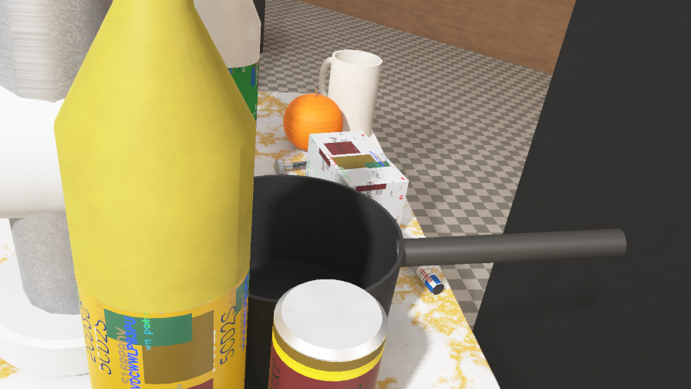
the battery near (429, 279) depth (inches)	21.7
the bolt near (287, 166) depth (inches)	27.9
the mug near (353, 86) depth (inches)	30.4
the spot at pixel (312, 78) depth (inches)	108.5
the spot at pixel (372, 269) depth (inches)	20.3
